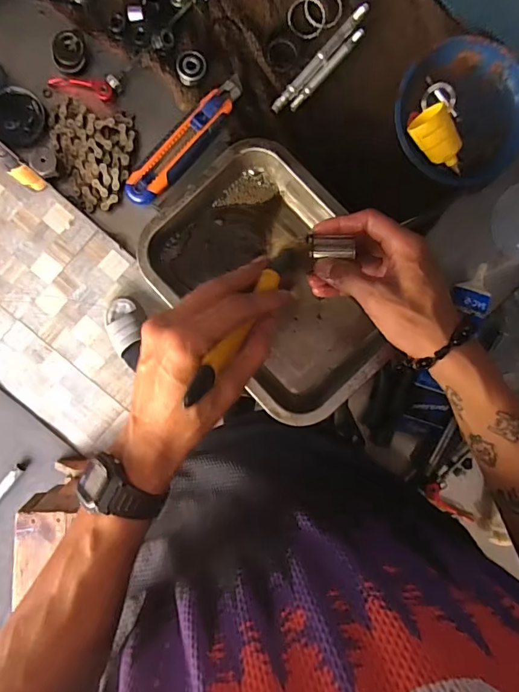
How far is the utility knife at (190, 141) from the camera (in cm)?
46.1
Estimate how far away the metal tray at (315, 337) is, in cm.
45.1
